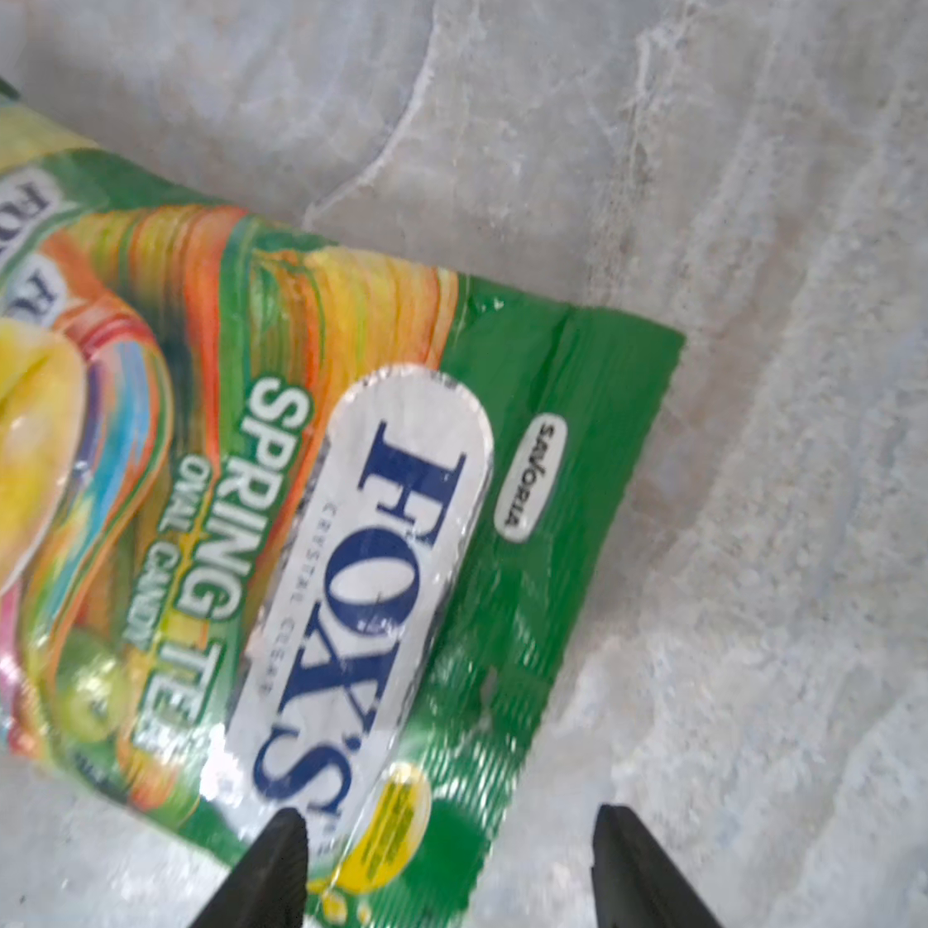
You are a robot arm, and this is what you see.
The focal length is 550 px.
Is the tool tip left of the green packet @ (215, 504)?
No
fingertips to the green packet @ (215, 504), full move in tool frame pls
Left 1.7 inches / up 1.6 inches / forward 1.5 inches
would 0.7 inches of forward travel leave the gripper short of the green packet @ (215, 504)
Yes
